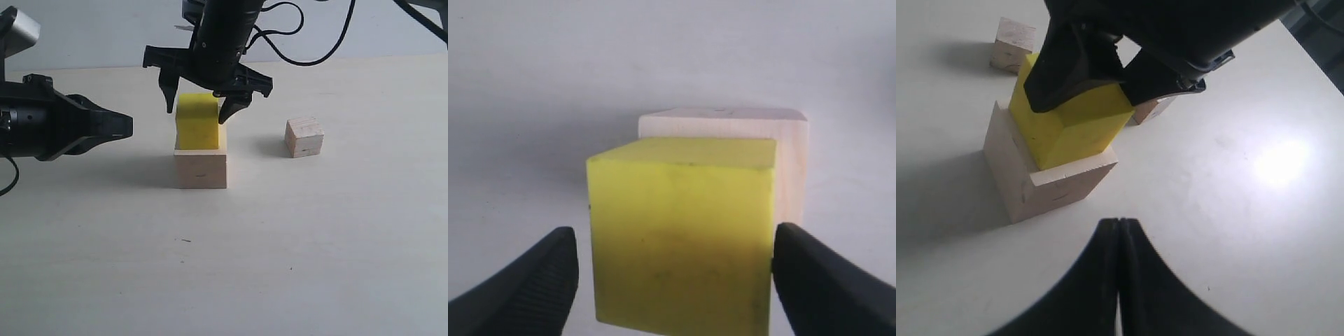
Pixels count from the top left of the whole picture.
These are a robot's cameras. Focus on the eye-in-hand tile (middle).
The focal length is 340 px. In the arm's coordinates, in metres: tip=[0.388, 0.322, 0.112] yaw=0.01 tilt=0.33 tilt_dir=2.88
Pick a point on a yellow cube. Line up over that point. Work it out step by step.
Yellow cube: at (682, 237)
Where the gripper would land: (675, 251)
Error right in the image ≈ 0.004 m
Error up in the image ≈ 0.012 m
Image right, in the arm's axes = (cos(yaw), sin(yaw)) = (cos(0.01), sin(0.01)) = (1.000, 0.010)
Image up, in the arm's axes = (-sin(yaw), cos(yaw)) = (-0.010, 1.000)
Move = error right × image right + error up × image up = 0.004 × (1.000, 0.010) + 0.012 × (-0.010, 1.000) = (0.004, 0.012) m
New position = tip + move = (0.388, 0.322) + (0.004, 0.012) = (0.392, 0.334) m
Distance to move = √(0.004² + 0.012²) = 0.013 m
Lined up to begin with (within 0.02 m)? 0.013 < 0.02, so yes
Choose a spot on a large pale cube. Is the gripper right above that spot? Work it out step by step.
Large pale cube: at (748, 136)
Where the gripper would land: (675, 251)
Error right in the image ≈ 0.017 m
Error up in the image ≈ 0.033 m
Image right, in the arm's axes = (cos(yaw), sin(yaw)) = (cos(0.01), sin(0.01)) = (1.000, 0.010)
Image up, in the arm's axes = (-sin(yaw), cos(yaw)) = (-0.010, 1.000)
Move = error right × image right + error up × image up = 0.017 × (1.000, 0.010) + 0.033 × (-0.010, 1.000) = (0.017, 0.033) m
New position = tip + move = (0.388, 0.322) + (0.017, 0.033) = (0.405, 0.355) m
Distance to move = √(0.017² + 0.033²) = 0.037 m
Lined up (within 0.02 m)? 0.037 ≥ 0.02, so no
